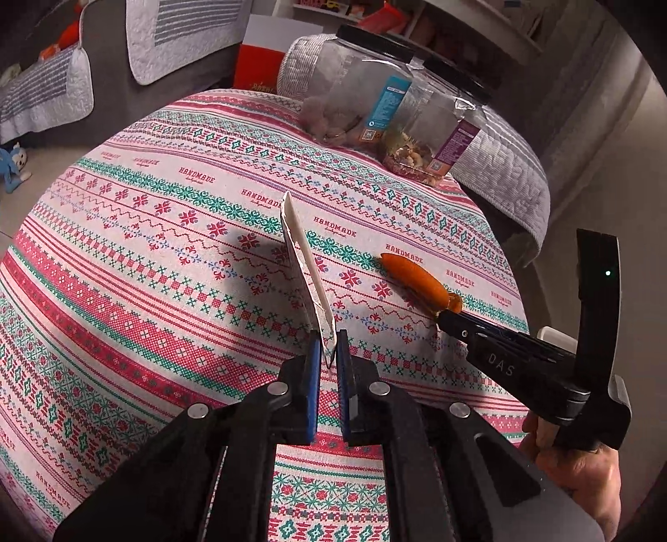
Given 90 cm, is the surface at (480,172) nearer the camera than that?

Yes

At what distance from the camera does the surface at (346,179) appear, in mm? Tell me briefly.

Along the camera's viewing axis, the surface at (346,179) is 256 mm out.

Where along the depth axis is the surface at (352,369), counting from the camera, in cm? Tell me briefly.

The z-distance from the camera to the surface at (352,369) is 9.5 cm.

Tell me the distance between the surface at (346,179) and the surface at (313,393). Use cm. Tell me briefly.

Between the surface at (346,179) and the surface at (313,393), the distance is 22.6 cm.

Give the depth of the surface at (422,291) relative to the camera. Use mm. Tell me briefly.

The range from the camera to the surface at (422,291) is 207 mm.

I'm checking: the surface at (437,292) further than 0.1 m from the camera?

Yes

